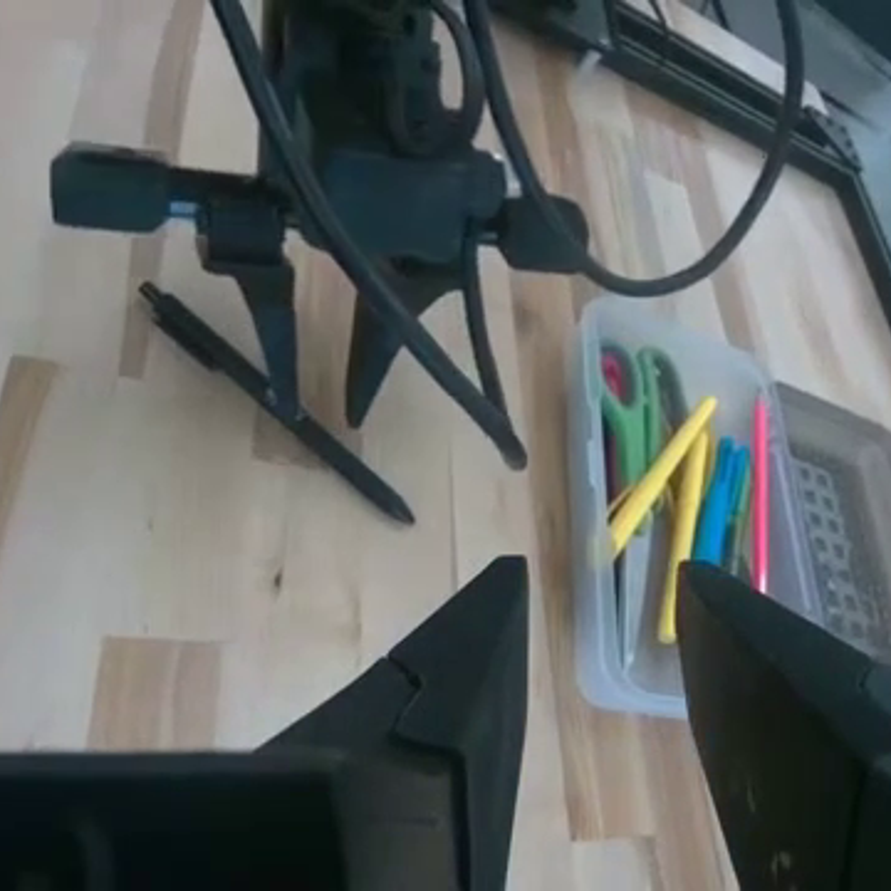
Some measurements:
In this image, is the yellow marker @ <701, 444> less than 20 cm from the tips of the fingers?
No
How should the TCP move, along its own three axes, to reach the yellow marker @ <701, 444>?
Right: 8.1 cm, then down: 9.5 cm, then forward: 31.7 cm
